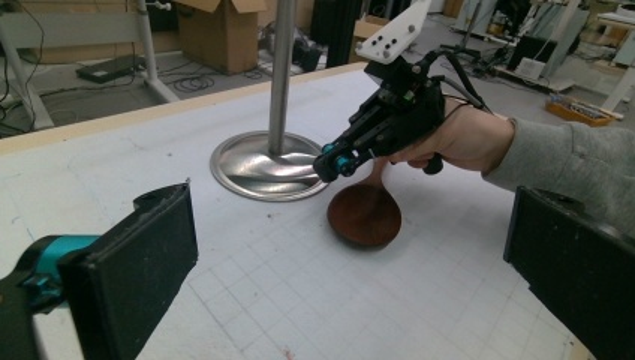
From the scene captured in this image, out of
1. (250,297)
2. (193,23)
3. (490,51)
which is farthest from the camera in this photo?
(490,51)

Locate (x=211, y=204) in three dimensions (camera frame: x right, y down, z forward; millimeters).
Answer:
(-107, 25, 328)

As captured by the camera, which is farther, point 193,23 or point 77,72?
point 193,23

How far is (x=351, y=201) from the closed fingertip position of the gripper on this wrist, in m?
0.233

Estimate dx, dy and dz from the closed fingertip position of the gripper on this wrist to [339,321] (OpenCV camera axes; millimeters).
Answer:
(7, 99, 132)

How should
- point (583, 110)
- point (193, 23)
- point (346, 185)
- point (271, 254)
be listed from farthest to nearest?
point (583, 110)
point (193, 23)
point (346, 185)
point (271, 254)

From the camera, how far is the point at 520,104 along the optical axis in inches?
108.10

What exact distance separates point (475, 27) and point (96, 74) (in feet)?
13.412

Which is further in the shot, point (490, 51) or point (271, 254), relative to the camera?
point (490, 51)

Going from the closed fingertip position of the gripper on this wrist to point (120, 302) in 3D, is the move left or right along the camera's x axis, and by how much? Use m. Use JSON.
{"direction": "left", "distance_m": 0.045}

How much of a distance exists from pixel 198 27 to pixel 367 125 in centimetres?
236.7

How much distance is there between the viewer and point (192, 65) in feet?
7.844

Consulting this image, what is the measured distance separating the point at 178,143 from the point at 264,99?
0.612 feet

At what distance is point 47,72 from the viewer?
1.939 meters

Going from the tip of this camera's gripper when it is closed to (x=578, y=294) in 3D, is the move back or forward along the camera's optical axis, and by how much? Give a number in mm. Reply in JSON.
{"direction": "back", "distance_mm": 47}

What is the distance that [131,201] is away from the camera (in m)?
0.315

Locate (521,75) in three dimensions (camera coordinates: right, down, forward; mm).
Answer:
(1979, -1011, 3128)

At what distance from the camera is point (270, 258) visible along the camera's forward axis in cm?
28.4

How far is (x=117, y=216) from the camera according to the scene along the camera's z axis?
11.70 inches

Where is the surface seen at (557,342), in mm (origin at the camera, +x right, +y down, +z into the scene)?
(191, 129, 257)

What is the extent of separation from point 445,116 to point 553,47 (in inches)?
143.91

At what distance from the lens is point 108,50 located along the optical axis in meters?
2.069

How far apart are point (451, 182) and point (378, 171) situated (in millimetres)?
107

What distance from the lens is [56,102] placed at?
1683mm

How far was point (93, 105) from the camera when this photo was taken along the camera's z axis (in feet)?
5.597

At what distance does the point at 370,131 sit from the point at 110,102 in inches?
75.12

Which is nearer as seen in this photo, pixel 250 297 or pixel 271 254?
pixel 250 297
